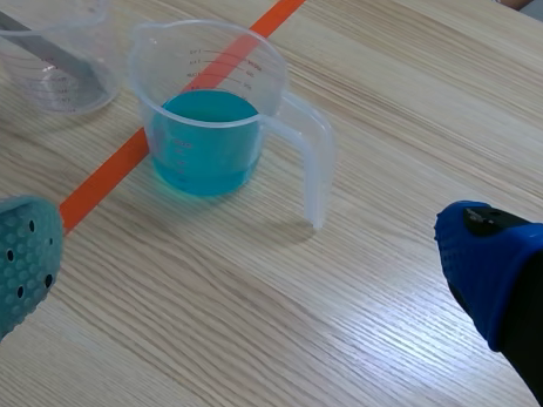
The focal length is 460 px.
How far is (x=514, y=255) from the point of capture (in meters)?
0.084

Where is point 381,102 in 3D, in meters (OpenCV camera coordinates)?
(0.095, -0.087, 0.392)

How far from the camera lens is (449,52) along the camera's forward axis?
1.418ft

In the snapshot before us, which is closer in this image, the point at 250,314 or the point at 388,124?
the point at 250,314

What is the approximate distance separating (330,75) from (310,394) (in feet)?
0.868

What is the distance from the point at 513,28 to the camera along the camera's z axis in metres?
0.459

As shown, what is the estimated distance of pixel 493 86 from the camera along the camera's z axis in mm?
414

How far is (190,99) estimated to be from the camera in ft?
1.088

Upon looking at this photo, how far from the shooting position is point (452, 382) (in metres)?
0.278

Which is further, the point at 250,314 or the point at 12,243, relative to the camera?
the point at 250,314

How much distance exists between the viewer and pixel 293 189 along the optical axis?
341mm

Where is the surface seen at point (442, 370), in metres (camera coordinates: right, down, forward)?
(0.108, 0.105, 0.282)

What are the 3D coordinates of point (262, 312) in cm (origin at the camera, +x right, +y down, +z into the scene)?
(-0.6, 6.9, 29.3)

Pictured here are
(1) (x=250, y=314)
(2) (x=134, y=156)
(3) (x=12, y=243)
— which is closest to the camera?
(3) (x=12, y=243)

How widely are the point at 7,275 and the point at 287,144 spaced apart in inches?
11.04

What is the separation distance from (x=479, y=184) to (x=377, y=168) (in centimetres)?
8.3

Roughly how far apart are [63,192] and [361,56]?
0.277 meters

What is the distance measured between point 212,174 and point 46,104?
0.478ft

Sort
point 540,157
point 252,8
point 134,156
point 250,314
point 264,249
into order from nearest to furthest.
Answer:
point 250,314 < point 264,249 < point 134,156 < point 540,157 < point 252,8

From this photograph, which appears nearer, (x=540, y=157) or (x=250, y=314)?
(x=250, y=314)

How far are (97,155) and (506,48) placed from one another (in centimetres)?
39.1

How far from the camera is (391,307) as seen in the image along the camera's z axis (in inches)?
11.80

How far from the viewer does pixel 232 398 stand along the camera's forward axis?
266 millimetres
